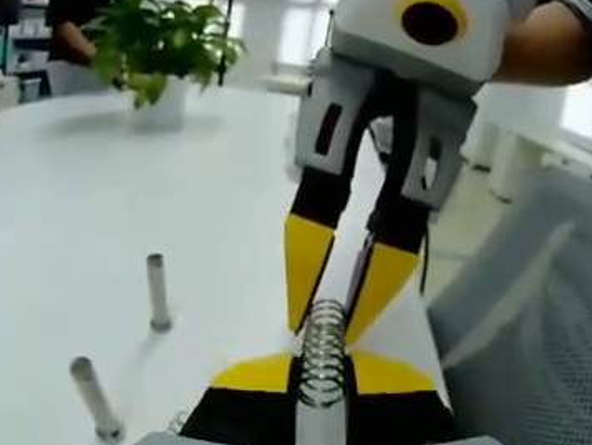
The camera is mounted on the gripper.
How much further from the lens than the spot at (579, 216) is the potted plant at pixel (160, 53)? Use a full sentence.
Answer: How much farther the potted plant at pixel (160, 53) is than the spot at (579, 216) from the camera: 47.1cm.
Would you say the spot at (126, 288) sits under 50cm away from the camera? Yes or no?
Answer: yes
Along the viewing direction, how far away is the spot at (300, 120)? Use a full sentence.
Answer: The distance from the camera to the spot at (300, 120) is 15.2cm.
how far away is the spot at (567, 414) from the camera in this shot
Use a full sentence.
Answer: The distance from the camera to the spot at (567, 414) is 14.6cm.
Let me check the distance from the spot at (330, 234) to the potted plant at pixel (160, 53). Use a full sentence.
Answer: The actual distance between the spot at (330, 234) and the potted plant at pixel (160, 53) is close to 71.4cm.
In this picture, how far from the camera is the spot at (538, 422)? Use a full sentence.
Answer: The spot at (538, 422) lies at roughly 16.3cm from the camera.
Depth estimate for the spot at (330, 234), please. Use a full sentence.
Answer: From the lens, the spot at (330, 234) is about 14.2cm away.
